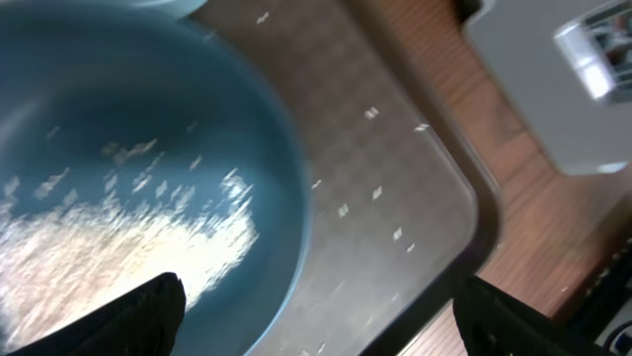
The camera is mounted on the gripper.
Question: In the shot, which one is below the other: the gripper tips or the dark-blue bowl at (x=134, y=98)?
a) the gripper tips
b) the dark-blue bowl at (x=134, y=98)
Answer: a

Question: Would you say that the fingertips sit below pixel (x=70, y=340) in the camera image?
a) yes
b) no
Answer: b

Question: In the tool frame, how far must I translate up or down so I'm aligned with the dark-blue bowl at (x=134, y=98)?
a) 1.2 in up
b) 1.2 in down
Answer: a

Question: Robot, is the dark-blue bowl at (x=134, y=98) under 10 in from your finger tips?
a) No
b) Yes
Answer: b

